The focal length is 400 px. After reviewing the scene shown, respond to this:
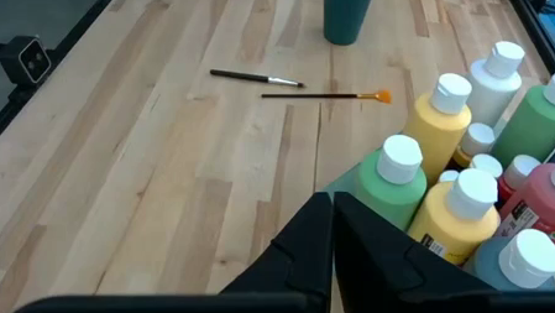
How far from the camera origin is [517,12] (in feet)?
2.37

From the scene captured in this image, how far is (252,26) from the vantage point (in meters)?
0.64

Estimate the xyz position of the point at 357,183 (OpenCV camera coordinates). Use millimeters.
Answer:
(58, 19, 287)

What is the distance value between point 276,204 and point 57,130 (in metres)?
0.27

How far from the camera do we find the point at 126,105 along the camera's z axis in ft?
1.68

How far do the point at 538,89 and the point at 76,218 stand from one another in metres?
0.46

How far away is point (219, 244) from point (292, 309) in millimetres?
371

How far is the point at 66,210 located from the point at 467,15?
2.309 feet

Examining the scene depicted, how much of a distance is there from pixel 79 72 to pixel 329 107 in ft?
1.11

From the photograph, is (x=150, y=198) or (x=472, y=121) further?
(x=150, y=198)

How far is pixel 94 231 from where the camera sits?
39.9cm

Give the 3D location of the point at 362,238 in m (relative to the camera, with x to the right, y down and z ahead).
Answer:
(0.017, 0.016, 0.077)

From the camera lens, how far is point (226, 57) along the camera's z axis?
586mm

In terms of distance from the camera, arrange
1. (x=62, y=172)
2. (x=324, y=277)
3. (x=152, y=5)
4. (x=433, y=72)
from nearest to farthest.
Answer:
(x=324, y=277) < (x=62, y=172) < (x=433, y=72) < (x=152, y=5)

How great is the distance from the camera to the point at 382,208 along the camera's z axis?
27.6 cm

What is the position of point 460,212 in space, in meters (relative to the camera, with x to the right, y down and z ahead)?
(0.118, 0.036, 0.252)

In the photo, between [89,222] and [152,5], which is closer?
[89,222]

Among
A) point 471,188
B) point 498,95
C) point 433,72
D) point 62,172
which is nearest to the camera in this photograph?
point 471,188

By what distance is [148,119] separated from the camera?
0.50 metres

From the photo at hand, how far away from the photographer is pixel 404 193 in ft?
0.89

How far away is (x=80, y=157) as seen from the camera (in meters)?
0.46

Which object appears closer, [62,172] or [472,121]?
[472,121]

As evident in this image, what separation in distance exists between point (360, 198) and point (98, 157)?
30.9 centimetres
